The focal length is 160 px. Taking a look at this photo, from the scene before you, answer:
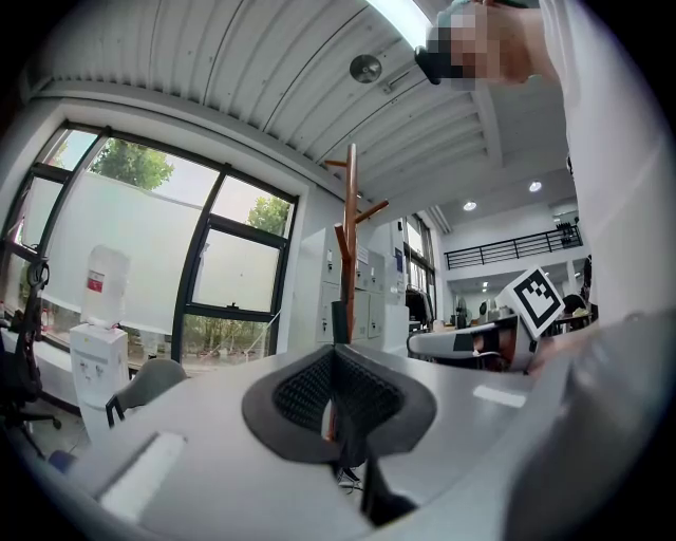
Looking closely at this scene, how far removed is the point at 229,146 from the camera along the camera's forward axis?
1.203 meters

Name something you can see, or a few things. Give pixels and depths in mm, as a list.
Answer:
- rack (351, 243): 360 mm

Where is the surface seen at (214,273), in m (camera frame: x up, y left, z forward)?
(-0.043, 1.160, 1.304)

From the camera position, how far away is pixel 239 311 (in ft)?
4.554

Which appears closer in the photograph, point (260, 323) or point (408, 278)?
point (260, 323)

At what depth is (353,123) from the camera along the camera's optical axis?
50.93 inches

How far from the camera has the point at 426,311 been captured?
318.7 cm

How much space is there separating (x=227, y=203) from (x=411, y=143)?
7.082 ft

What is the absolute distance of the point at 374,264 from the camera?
5.649ft

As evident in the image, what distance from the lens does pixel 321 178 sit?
1.871m

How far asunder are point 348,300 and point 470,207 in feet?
28.169

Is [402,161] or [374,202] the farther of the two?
[374,202]

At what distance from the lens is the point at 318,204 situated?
6.325ft

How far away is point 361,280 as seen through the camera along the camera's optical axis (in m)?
1.526

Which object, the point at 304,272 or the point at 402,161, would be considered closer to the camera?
the point at 304,272

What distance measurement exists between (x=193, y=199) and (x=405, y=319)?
285.6 cm

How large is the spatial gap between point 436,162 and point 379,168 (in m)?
0.751

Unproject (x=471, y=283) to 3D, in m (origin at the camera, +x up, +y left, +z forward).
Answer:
(-0.735, -6.572, 6.411)
